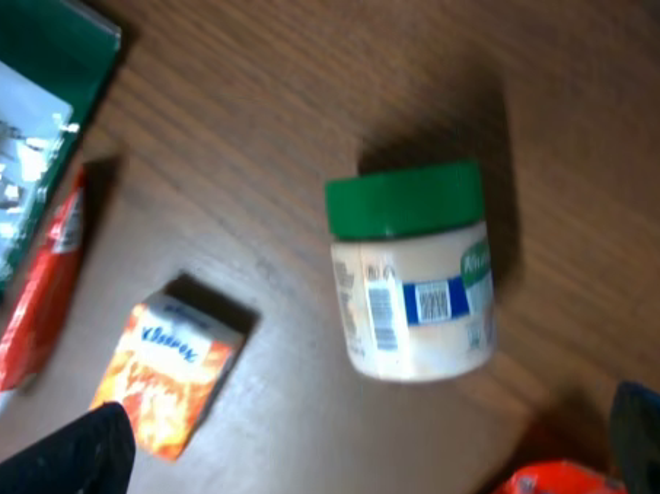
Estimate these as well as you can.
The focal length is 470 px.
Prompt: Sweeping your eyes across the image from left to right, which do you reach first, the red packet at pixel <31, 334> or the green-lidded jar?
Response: the red packet

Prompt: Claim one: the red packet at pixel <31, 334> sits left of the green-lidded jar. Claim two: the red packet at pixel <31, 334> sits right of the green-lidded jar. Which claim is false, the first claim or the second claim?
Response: the second claim

